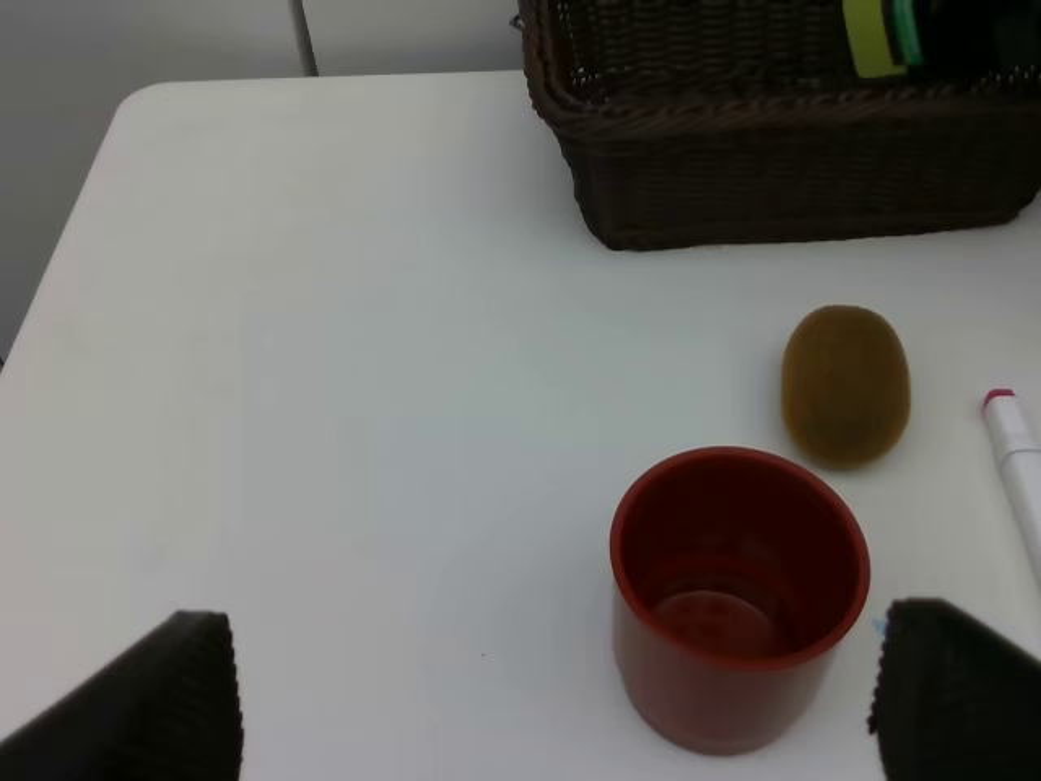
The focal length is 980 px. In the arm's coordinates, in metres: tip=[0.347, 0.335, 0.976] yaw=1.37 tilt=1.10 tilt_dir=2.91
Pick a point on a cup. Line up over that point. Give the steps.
Cup: at (739, 596)
Going straight down, the gripper lands: below the picture
Offset right in the picture: about 0.099 m
Offset up in the picture: about 0.136 m
Picture right, in the arm's axes = (cos(yaw), sin(yaw)) = (cos(1.37), sin(1.37)) = (0.199, 0.980)
Picture up, in the arm's axes = (-sin(yaw), cos(yaw)) = (-0.980, 0.199)
Move = offset right * picture right + offset up * picture up = 0.099 * (0.199, 0.980) + 0.136 * (-0.980, 0.199) = (-0.114, 0.124) m
New position = tip + move = (0.347, 0.335) + (-0.114, 0.124) = (0.233, 0.459) m
Length of the move = sqrt((-0.114)^2 + 0.124^2) = 0.168 m
Lined up before moving (within 0.02 m)? 0.168 >= 0.02, so no
